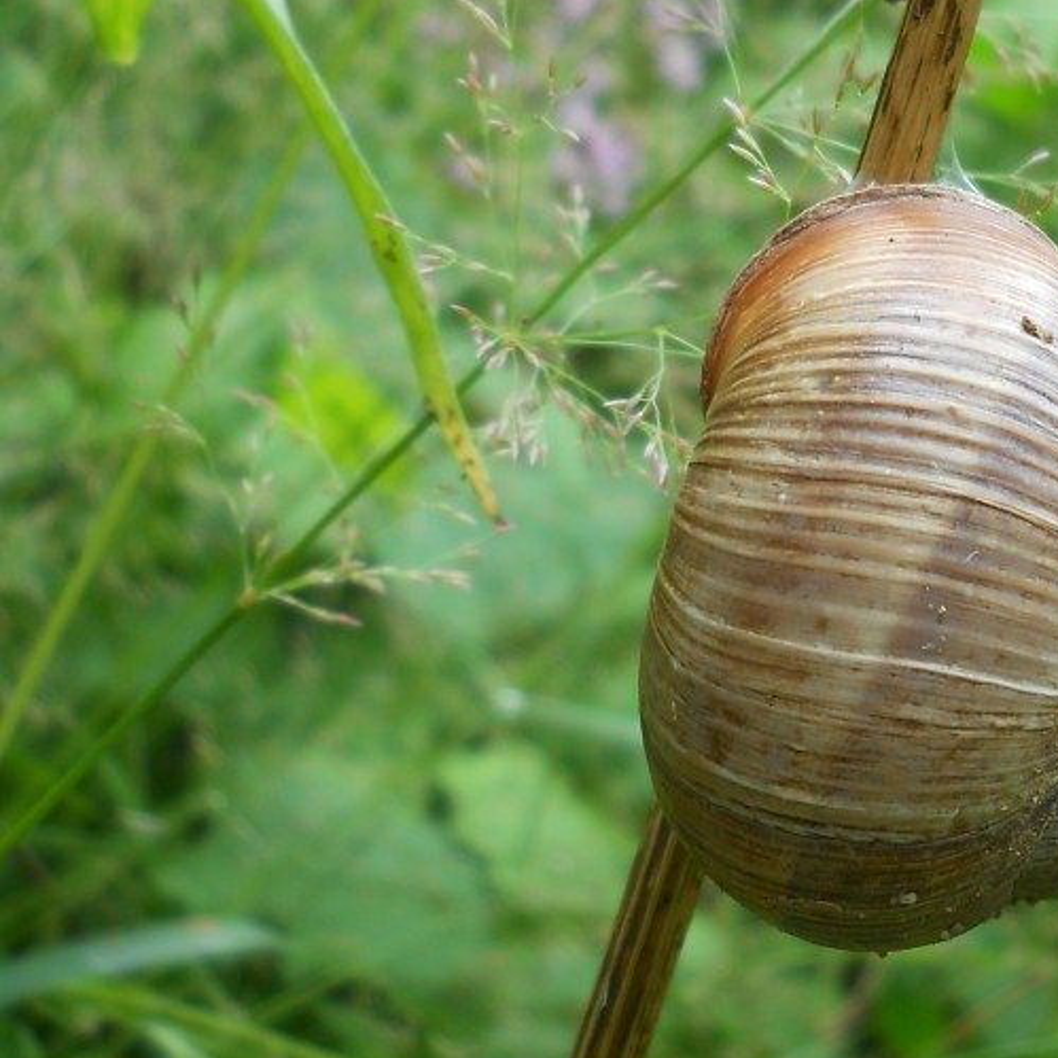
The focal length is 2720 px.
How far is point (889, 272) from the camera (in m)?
0.146
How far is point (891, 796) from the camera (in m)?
0.141
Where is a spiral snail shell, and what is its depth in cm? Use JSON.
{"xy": [921, 584], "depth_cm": 14.1}
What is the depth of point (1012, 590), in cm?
14.2
